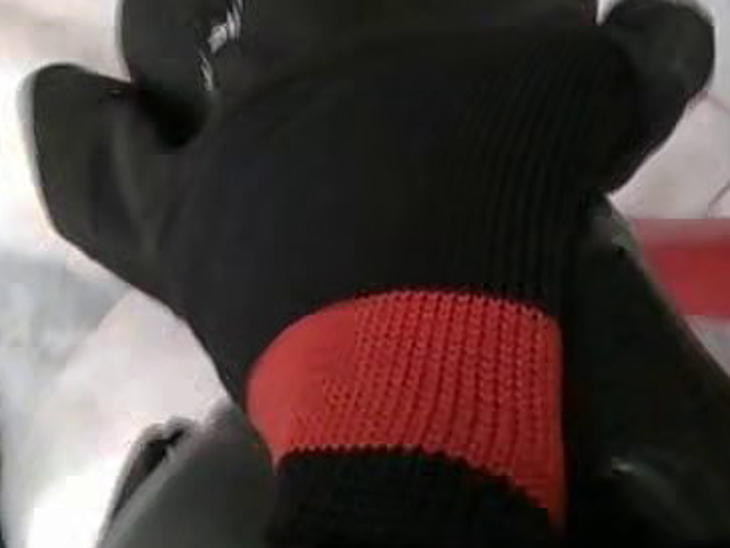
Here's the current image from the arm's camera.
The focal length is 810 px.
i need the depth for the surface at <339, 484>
7.9 cm
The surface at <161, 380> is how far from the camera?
66.9 cm
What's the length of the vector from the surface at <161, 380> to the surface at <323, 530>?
61.8 cm
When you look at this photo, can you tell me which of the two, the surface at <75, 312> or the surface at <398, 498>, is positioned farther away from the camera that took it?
the surface at <75, 312>
